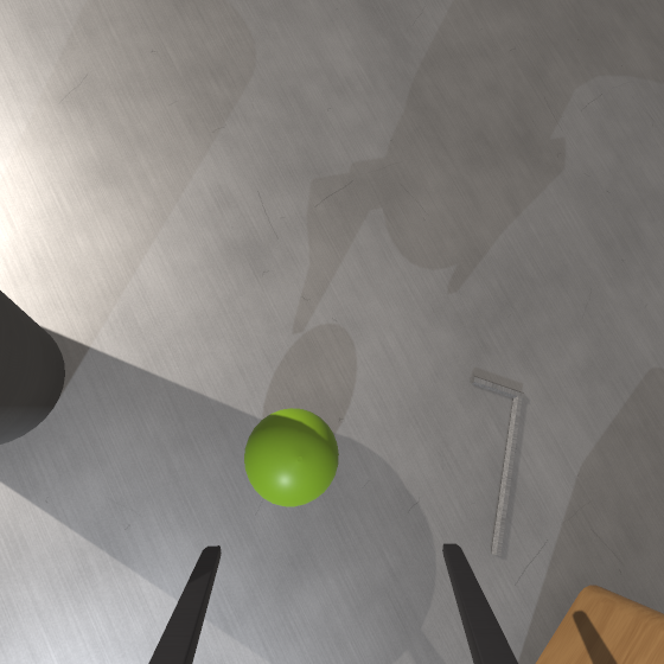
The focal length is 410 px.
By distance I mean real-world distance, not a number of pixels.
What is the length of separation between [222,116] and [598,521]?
30.3 centimetres

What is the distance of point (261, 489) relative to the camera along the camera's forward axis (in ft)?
0.52

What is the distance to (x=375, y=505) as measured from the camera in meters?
0.20

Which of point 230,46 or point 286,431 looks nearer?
point 286,431

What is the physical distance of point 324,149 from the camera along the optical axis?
0.772 ft

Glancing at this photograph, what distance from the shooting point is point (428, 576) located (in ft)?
0.64

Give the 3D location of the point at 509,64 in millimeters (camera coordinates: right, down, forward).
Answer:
(125, -188, 288)

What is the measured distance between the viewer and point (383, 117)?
0.823ft

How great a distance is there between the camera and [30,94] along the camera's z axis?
20.1cm

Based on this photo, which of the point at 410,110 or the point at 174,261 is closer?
the point at 174,261

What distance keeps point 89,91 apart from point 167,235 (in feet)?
0.28

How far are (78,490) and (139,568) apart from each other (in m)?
0.04

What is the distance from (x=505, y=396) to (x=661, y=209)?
0.645 ft

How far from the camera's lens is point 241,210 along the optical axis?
215 millimetres

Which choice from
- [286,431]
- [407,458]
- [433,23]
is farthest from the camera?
[433,23]

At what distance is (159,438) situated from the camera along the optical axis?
0.18 metres

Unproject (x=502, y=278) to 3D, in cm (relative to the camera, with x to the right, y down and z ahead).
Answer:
(10.2, -3.2, 24.6)
